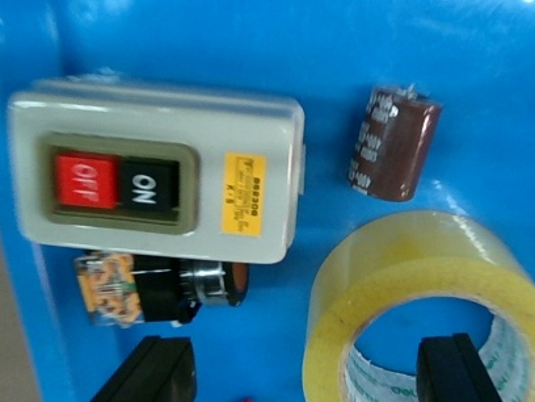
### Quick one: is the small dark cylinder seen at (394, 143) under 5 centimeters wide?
Yes.

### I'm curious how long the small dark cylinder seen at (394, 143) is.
4.6 centimeters.

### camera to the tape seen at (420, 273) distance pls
19.6 centimeters.

